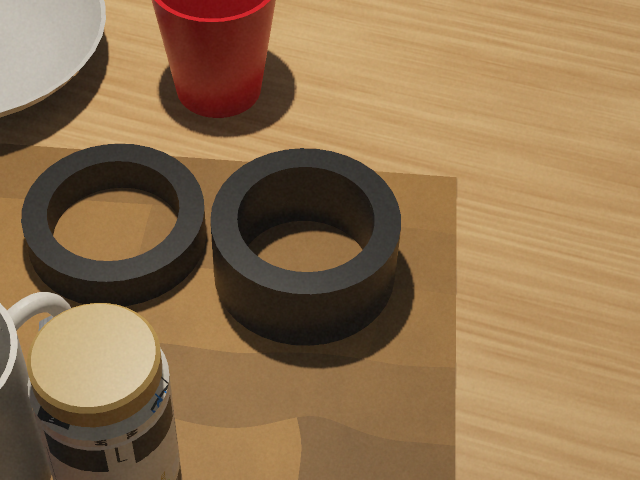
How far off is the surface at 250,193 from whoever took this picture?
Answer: 68.7 centimeters.
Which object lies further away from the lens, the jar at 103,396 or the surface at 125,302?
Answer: The surface at 125,302.
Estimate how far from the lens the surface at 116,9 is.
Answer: 85.0 centimeters.
